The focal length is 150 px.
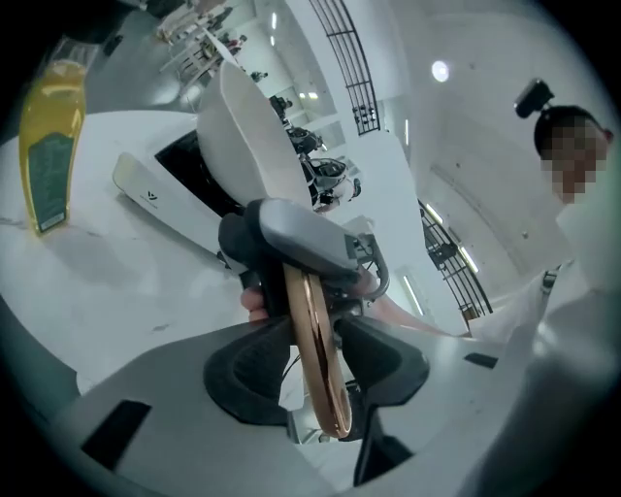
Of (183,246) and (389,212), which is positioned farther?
(389,212)

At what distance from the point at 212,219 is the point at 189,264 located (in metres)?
0.09

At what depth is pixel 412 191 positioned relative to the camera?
2276 millimetres

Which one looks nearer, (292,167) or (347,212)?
(292,167)

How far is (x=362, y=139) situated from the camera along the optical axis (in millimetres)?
3579

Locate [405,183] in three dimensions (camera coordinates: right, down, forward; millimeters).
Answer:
(1749, -1207, 2404)

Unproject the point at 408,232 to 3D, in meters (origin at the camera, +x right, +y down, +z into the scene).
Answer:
(1.478, -0.226, 2.028)

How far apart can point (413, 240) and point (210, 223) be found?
7.976ft

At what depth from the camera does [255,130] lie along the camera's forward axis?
0.27 m

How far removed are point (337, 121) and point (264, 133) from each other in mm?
4616

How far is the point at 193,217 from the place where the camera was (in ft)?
0.55

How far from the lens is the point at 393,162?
275.1 cm

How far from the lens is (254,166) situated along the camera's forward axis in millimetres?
130

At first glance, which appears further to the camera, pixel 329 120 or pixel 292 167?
pixel 329 120

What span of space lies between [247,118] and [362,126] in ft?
17.96

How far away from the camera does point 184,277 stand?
18.0cm

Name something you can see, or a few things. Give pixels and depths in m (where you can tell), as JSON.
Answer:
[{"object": "pan", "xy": [247, 135]}, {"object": "stove", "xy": [194, 184], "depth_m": 0.168}]

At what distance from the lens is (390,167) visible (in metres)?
2.71
